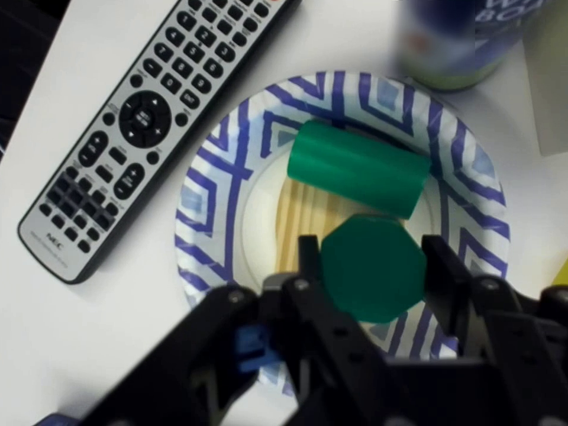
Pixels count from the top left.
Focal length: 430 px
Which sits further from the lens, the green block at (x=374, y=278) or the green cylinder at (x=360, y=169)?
the green cylinder
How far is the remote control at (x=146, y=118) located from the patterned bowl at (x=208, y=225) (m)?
0.066 metres
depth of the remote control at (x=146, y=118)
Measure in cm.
22.8 centimetres
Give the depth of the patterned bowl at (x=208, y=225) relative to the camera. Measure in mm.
217 millimetres
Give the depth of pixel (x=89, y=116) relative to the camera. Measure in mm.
259 millimetres
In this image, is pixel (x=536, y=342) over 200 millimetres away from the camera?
nope
